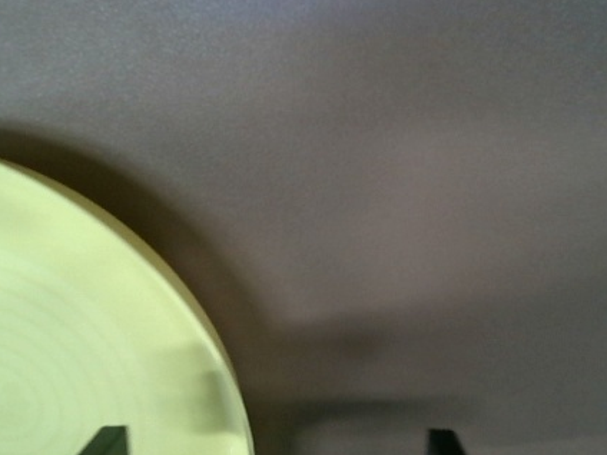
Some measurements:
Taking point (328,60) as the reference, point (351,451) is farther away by 3.7 cm.
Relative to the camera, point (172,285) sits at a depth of 13.8 cm.
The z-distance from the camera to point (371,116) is 13.4 cm.
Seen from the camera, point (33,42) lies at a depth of 13.9 cm.
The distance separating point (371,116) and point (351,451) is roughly 10.2 cm.
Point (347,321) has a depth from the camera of 15.3 cm.
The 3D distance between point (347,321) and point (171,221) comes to 5.5 cm.
